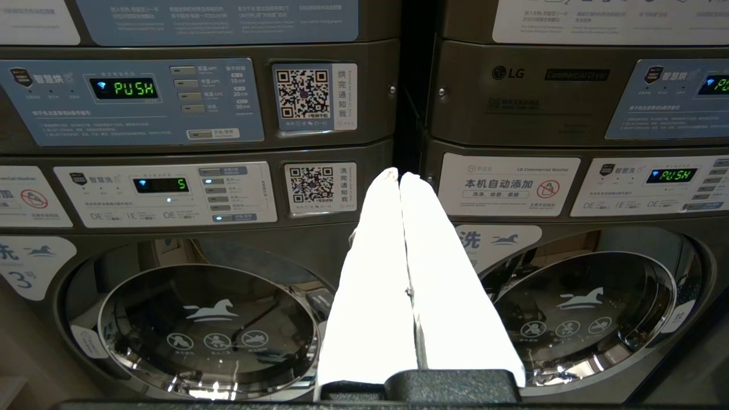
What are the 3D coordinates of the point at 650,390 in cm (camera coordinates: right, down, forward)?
(79.7, 51.9, 104.4)

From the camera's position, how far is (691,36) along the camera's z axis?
43.4 cm

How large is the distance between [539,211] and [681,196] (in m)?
0.221

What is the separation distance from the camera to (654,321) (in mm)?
819

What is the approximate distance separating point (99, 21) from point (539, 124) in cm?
52.7

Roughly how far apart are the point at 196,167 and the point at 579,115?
511mm

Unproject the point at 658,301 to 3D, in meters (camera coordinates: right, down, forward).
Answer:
(0.616, 0.201, 0.786)

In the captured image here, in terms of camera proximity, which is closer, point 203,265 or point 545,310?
point 203,265

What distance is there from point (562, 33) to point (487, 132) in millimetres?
139

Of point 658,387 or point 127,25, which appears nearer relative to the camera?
point 127,25

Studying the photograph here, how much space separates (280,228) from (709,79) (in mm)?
605

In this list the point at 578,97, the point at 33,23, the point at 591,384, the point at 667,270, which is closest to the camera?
the point at 33,23

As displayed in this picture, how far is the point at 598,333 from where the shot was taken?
831 millimetres

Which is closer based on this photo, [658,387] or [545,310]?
[545,310]

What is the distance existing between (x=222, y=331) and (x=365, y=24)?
0.634m

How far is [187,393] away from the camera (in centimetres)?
83.8

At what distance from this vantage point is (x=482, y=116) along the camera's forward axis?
491 mm

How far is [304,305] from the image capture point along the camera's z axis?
71.2cm

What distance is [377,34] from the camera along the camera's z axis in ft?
1.425

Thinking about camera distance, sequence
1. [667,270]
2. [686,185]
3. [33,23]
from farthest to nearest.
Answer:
[667,270]
[686,185]
[33,23]

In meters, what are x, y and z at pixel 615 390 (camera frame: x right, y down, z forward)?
(0.672, 0.498, 1.001)

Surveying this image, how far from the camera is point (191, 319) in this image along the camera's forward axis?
72.8 centimetres

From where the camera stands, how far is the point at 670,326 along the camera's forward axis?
2.708 ft
